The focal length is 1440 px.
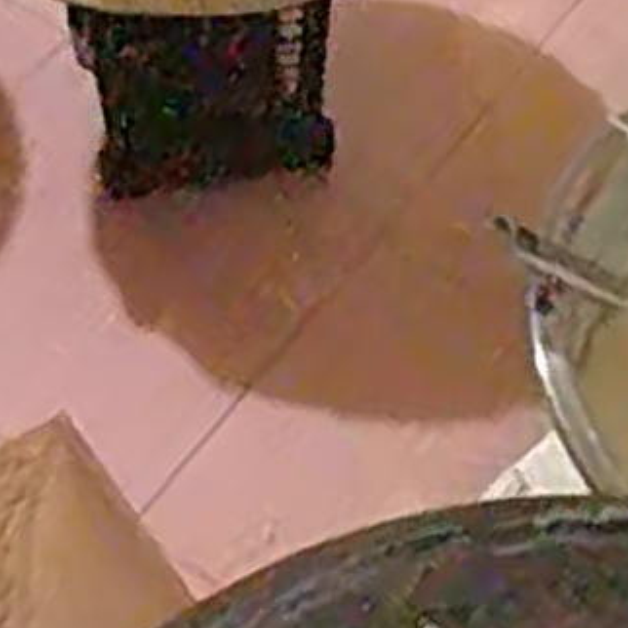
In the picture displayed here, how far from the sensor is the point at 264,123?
1.759 meters

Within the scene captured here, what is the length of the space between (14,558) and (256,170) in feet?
1.834

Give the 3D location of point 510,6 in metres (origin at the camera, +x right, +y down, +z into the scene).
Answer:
(0.320, -0.501, 2.316)

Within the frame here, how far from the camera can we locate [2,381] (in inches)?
63.62

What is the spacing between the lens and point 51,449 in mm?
1550

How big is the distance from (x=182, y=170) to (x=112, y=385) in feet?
0.992

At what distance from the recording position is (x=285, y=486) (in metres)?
1.566

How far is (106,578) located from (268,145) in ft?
1.877

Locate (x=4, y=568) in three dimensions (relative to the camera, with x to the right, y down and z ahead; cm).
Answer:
(-31.2, 25.6, 148.6)

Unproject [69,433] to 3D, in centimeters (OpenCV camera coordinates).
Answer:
(-26.0, 12.7, 155.2)

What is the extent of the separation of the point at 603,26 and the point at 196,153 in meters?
0.816

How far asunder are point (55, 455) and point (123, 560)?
0.464 ft

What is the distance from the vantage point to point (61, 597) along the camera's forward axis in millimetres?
1471

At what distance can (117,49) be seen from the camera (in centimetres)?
177.6

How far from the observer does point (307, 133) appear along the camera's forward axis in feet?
5.771

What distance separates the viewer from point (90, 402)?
160.8 centimetres

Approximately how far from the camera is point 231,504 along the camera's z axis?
1.547 metres
